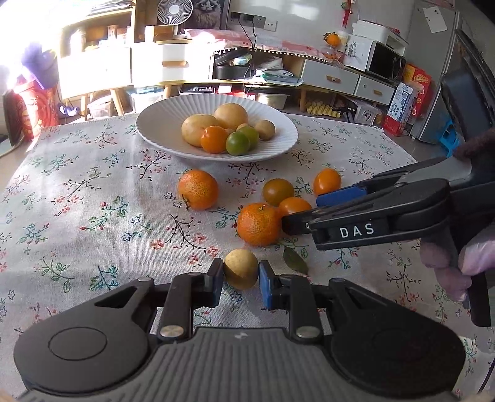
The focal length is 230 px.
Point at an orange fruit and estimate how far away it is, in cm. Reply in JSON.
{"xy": [196, 187], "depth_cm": 19.5}
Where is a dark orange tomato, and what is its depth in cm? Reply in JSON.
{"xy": [213, 138], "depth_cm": 24.7}
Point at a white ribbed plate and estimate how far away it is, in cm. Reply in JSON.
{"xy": [158, 123], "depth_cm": 27.8}
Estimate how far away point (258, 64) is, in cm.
107.6
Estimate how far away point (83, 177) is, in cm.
21.8
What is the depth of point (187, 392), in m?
0.038
